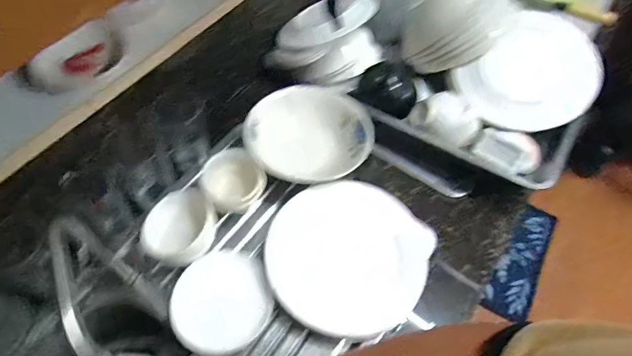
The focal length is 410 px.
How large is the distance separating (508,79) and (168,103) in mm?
720

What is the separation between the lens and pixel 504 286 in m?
1.502

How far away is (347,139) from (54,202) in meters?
0.487

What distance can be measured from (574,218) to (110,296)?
166.1 cm

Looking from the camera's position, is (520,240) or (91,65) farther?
(520,240)

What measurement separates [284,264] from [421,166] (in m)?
0.310

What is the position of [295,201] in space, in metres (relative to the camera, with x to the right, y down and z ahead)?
(-0.035, 0.039, 0.673)

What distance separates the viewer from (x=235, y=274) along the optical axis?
634 millimetres

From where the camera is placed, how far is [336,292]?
644 mm

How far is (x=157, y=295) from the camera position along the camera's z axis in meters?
0.668

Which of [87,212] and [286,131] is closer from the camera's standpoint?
[87,212]

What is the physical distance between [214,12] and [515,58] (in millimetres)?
696

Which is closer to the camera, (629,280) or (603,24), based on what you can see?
(603,24)

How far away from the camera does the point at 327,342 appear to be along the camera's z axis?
60.5 centimetres

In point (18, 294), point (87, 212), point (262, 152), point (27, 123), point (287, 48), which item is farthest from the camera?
point (287, 48)

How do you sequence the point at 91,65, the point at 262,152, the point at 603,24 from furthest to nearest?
1. the point at 603,24
2. the point at 262,152
3. the point at 91,65

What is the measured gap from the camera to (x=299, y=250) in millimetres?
653

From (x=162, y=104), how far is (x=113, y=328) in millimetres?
362

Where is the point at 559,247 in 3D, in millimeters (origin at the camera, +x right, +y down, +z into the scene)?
(987, 281, 1740)

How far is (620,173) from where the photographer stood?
1.756 metres

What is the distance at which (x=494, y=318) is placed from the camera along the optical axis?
1.418 metres

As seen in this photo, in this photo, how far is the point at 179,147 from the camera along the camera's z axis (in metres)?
0.713

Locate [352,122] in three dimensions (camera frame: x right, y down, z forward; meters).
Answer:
(0.067, -0.102, 0.770)
